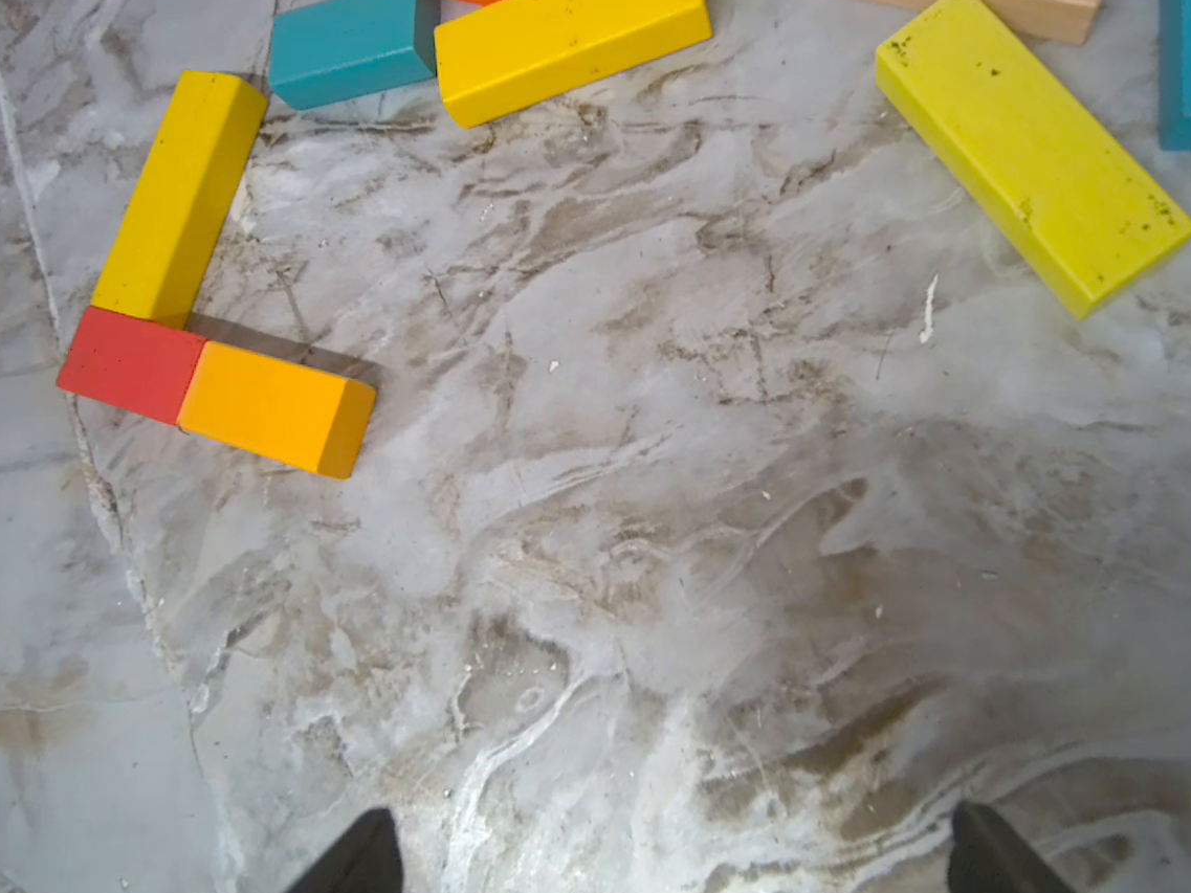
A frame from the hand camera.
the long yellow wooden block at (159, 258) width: 3.2 cm
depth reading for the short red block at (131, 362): 24.3 cm
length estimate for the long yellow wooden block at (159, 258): 9.0 cm
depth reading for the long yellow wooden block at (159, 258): 25.1 cm
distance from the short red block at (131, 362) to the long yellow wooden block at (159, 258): 3.7 cm
